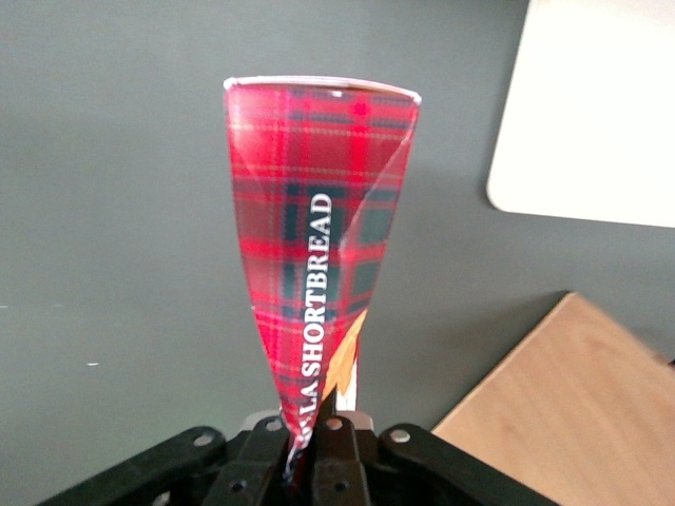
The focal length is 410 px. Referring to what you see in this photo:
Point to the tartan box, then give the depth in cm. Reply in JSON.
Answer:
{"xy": [315, 242], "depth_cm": 9.0}

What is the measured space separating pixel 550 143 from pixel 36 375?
0.824 metres

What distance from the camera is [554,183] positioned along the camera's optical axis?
0.518m

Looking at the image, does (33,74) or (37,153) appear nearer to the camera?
(33,74)

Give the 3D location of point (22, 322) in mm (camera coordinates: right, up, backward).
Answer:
(-475, -95, -608)

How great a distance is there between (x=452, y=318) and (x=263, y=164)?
21.96 inches

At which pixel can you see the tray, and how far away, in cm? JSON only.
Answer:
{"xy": [591, 115], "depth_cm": 48.7}

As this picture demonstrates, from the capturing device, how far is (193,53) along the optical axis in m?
0.464

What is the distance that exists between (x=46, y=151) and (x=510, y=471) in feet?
2.287

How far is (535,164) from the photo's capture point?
50.8cm

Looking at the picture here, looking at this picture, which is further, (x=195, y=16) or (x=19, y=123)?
(x=19, y=123)

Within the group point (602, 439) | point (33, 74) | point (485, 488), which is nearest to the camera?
point (485, 488)

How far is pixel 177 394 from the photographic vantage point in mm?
663

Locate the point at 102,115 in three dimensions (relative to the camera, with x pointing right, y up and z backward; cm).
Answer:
(-28.7, 17.3, -49.1)

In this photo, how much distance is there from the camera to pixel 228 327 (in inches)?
24.03

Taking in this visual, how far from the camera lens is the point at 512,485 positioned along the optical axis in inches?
3.52

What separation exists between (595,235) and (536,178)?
12.4 centimetres

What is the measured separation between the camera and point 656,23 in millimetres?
450

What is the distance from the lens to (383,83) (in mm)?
475
